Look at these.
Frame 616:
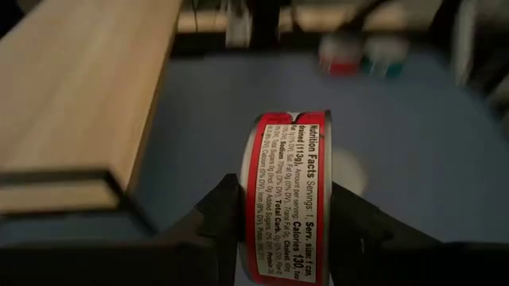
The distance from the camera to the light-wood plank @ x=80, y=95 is 0.244 m.
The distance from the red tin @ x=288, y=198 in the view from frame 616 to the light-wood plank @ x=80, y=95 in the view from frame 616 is 0.248 m.
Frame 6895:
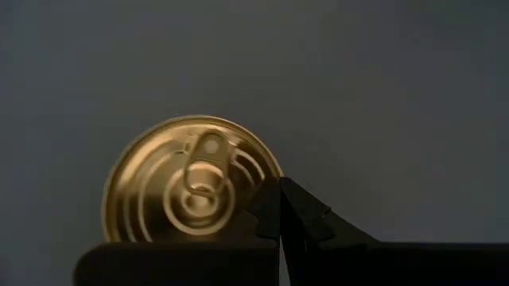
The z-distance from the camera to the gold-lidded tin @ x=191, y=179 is 0.136 m.
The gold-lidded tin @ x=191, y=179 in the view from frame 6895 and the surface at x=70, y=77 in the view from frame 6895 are 0.117 m apart.
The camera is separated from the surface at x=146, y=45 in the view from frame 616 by 0.305 m.
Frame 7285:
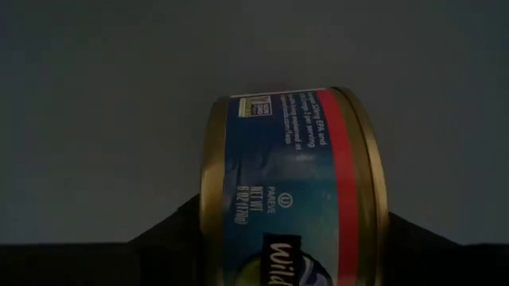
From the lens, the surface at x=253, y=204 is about 0.068 m away.
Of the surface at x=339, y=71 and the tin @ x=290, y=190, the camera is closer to the tin @ x=290, y=190.
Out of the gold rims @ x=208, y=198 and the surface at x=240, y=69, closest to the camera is the gold rims @ x=208, y=198.
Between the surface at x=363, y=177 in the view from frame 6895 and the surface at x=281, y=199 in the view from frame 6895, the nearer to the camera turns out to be the surface at x=281, y=199 in the view from frame 6895.
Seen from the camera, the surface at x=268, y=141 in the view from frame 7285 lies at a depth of 0.074 m.
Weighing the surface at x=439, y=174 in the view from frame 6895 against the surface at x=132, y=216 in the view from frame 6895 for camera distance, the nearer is the surface at x=132, y=216 in the view from frame 6895.
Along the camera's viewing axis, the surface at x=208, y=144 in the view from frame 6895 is 0.137 m out.
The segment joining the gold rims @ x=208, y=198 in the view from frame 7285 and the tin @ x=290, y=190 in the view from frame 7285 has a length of 0.022 m.
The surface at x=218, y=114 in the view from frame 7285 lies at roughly 0.084 m from the camera.
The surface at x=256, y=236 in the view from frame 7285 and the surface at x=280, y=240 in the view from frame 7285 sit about 0.006 m from each other.
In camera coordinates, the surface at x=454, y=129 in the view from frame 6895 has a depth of 0.183 m.
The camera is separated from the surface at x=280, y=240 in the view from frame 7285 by 0.067 m.
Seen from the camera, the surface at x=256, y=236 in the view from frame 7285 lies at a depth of 0.067 m.
